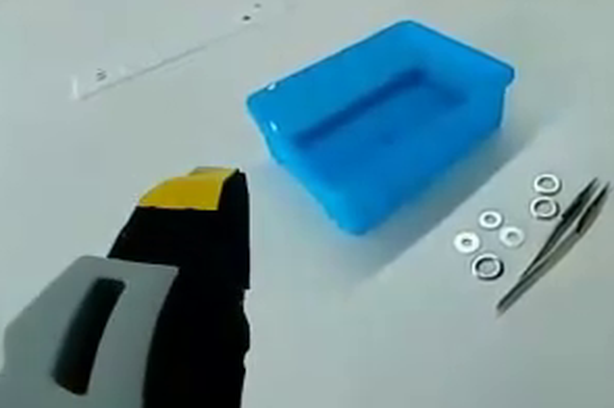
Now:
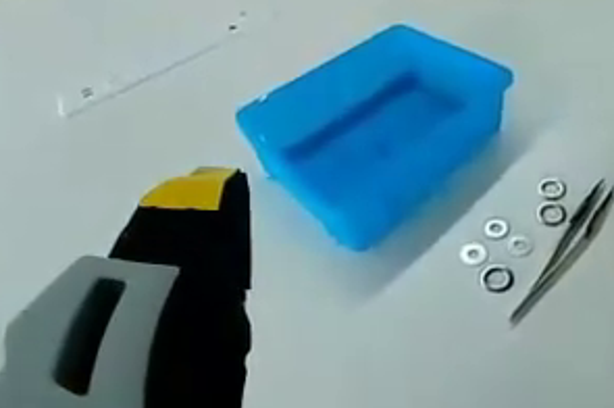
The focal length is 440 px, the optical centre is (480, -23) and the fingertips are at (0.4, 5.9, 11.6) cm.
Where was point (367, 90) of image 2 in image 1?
[374, 82]
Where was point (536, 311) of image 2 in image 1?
[525, 300]
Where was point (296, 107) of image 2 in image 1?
[304, 96]
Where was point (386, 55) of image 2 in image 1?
[394, 49]
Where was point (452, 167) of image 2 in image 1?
[452, 159]
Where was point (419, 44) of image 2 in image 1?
[426, 40]
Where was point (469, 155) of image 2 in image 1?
[469, 148]
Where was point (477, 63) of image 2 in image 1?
[481, 60]
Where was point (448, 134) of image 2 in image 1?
[450, 126]
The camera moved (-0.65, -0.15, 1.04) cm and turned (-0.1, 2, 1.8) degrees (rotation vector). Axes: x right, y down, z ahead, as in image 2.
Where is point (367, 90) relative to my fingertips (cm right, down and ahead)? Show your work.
Same point in image 1: (374, 82)
Lens distortion: small
With the camera's turn undone = (374, 82) rotated by (0.1, -2, -1.8) degrees = (361, 86)
Disparity in x = 361 − 367 = -6 px, too small to triangulate
Depth ≈ 34.9 cm
Right of the camera ≈ -9.4 cm
Down from the camera ≈ 9.4 cm
Offset = (right, down, depth) − fingertips = (-9.4, 9.4, 34.9) − (0.4, 5.9, 11.6) = (-9.8, 3.5, 23.3) cm
Would the fingertips close on that exact spot? no
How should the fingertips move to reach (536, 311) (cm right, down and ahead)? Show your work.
Same point in image 1: (525, 300)
Lens distortion: too large to triangulate
Depth ≈ 18.6 cm
Right of the camera ≈ 3.0 cm
Down from the camera ≈ 18.1 cm
Offset = (right, down, depth) − fingertips = (3.0, 18.1, 18.6) − (0.4, 5.9, 11.6) = (2.6, 12.2, 7.0) cm
Would the fingertips close on that exact spot? no
